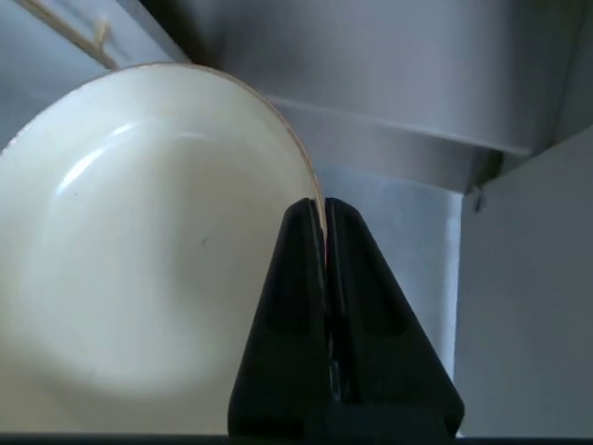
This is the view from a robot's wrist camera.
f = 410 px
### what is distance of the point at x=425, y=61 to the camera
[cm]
42.3 cm

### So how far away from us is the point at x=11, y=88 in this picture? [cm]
62.3 cm

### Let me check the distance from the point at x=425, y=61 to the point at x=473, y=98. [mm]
63 mm

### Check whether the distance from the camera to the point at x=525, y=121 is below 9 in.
no

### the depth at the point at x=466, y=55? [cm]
41.8 cm

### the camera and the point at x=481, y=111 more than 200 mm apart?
yes

